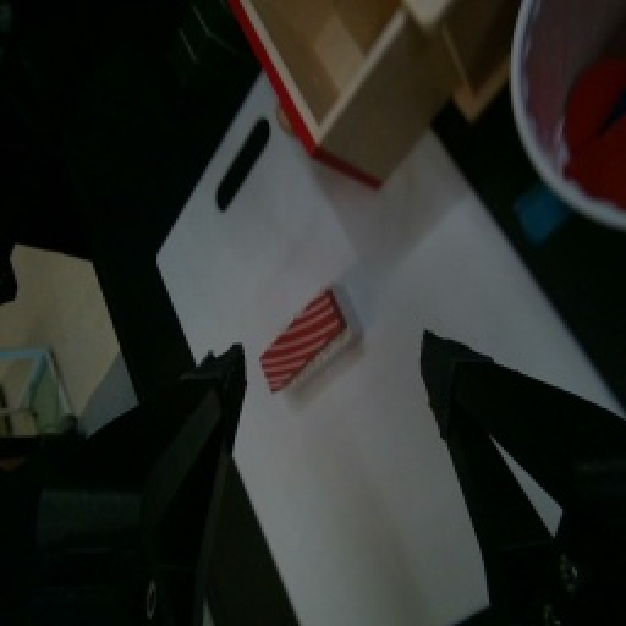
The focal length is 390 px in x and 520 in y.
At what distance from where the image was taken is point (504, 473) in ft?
0.368

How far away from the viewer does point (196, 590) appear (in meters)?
0.100

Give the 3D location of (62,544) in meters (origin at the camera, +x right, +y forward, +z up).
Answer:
(-0.047, 0.070, -0.032)

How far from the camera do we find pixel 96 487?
0.072 meters

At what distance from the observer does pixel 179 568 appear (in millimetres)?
100

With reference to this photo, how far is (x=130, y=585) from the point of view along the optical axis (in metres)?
0.068

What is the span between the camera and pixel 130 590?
0.067 meters

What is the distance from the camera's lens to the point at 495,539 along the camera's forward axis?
10.2cm

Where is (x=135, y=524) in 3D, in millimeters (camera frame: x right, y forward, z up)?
(-33, 70, -29)

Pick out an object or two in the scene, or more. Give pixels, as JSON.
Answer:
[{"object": "salmon sushi", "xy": [306, 338]}, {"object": "white cutting board", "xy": [392, 412]}]

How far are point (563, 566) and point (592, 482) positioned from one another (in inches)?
0.59

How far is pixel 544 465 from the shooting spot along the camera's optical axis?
79 millimetres
